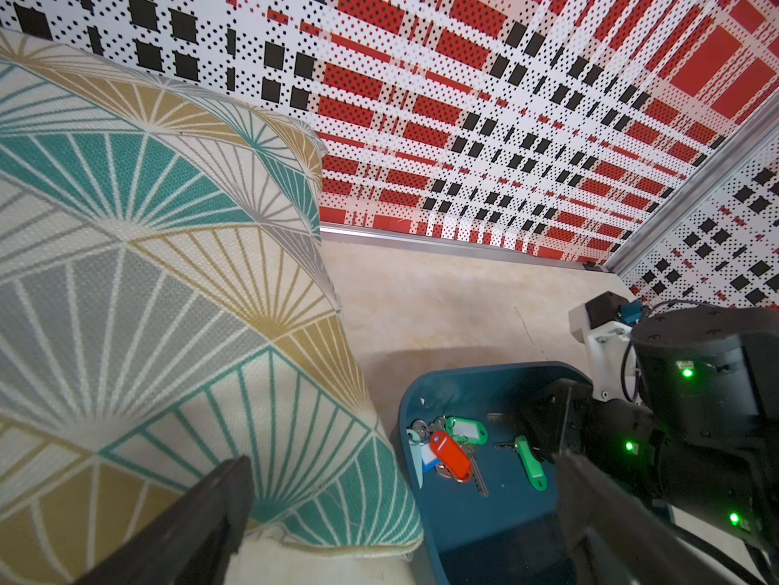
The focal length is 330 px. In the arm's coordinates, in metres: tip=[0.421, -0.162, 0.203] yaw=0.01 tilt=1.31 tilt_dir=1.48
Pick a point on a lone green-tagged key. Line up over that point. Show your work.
Lone green-tagged key: at (529, 464)
Where the gripper would land: (319, 562)
Offset right in the picture ~ 0.210 m
Offset up in the picture ~ 0.096 m
Picture right, in the arm's axes = (cos(yaw), sin(yaw)) = (cos(0.01), sin(0.01)) = (1.000, 0.010)
Picture up, in the arm's axes = (-sin(yaw), cos(yaw)) = (-0.010, 1.000)
Move = offset right * picture right + offset up * picture up = 0.210 * (1.000, 0.010) + 0.096 * (-0.010, 1.000) = (0.209, 0.098) m
Goal = tip + move = (0.421, -0.162) + (0.209, 0.098) = (0.630, -0.064) m
Distance to move = sqrt(0.209**2 + 0.098**2) = 0.231 m
Lined up before moving (within 0.02 m)? 0.231 >= 0.02, so no
